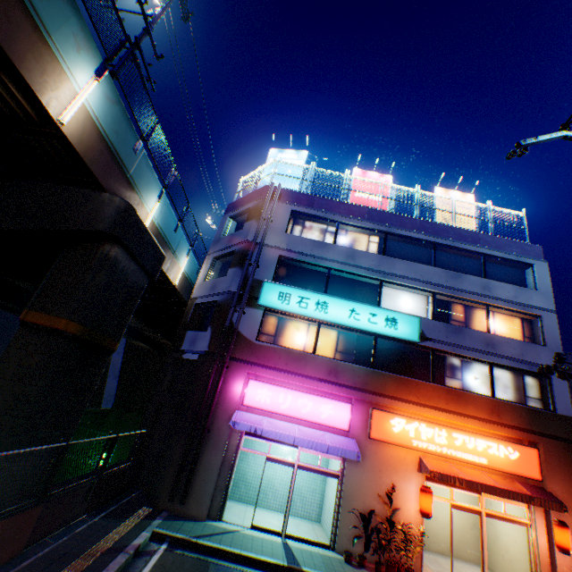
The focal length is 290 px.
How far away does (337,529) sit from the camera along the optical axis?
10.7 m

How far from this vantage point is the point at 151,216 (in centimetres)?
1235

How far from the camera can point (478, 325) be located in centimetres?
1466

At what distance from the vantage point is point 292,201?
16344 mm

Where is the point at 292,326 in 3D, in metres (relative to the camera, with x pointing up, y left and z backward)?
(-1.99, -0.33, -14.02)

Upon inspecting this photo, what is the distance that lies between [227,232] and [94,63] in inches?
415

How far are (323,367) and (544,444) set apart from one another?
9747 mm

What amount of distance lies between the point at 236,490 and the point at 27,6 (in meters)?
17.5

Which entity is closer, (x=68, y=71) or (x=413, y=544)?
(x=68, y=71)

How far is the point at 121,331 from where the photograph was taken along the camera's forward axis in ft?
35.9

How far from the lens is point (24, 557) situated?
620 cm

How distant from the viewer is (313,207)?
16.2m

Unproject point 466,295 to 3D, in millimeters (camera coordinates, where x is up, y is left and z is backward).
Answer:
(-479, -9199, -14609)

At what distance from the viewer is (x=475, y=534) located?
44.0 ft

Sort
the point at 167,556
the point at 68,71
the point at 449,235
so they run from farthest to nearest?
the point at 449,235 → the point at 167,556 → the point at 68,71

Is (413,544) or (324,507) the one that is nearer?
(413,544)

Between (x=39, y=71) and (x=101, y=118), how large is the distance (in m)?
2.01

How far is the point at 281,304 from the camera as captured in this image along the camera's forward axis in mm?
13680

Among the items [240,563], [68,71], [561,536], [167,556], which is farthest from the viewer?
[561,536]

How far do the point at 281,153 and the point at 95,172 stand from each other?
13.6 meters

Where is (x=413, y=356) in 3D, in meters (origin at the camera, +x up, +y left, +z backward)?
(-3.40, -6.17, -13.85)

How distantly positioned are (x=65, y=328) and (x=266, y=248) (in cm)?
913
